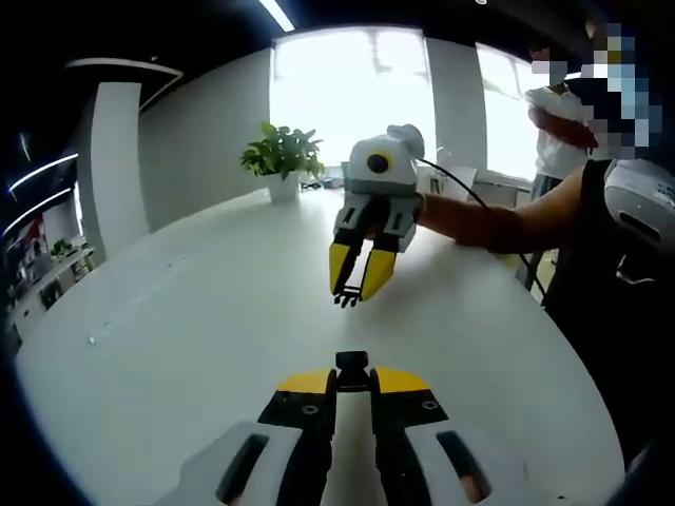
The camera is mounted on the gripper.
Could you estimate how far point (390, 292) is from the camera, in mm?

254

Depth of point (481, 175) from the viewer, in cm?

199.6

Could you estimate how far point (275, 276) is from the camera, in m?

0.302

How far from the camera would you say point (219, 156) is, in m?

2.081

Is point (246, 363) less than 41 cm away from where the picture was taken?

Yes.

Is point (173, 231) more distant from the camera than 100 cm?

No.

